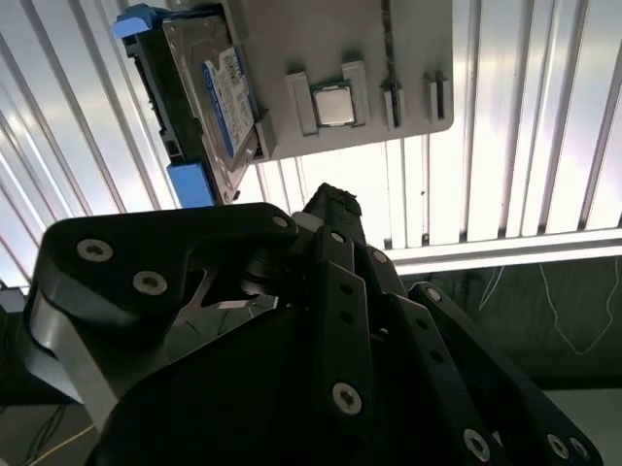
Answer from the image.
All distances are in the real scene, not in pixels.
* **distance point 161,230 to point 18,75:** 37 cm
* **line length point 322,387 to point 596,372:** 218 cm
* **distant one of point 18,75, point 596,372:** point 596,372
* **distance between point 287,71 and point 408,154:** 14 cm
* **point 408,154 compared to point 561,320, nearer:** point 408,154
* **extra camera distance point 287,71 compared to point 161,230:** 23 cm
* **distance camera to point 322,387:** 7 cm
